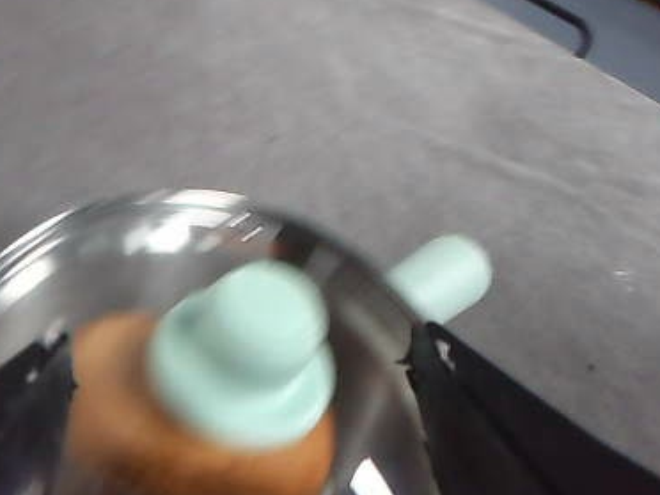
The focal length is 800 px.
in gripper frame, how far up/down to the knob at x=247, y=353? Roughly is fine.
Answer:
down 4 cm
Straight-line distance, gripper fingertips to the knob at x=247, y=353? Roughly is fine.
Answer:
around 8 cm
